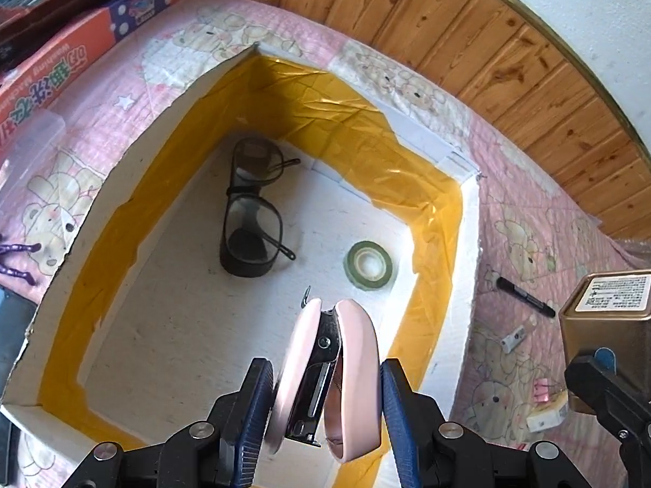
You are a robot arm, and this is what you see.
How wide is the green tape roll from the gripper's point of view? 4.9 centimeters
I'd like to know the distance between the green tape roll seen at [368, 266] and the pink stapler seen at [329, 368]. 21.5 centimeters
hey which is further back, the green tape roll or the pink stapler The green tape roll
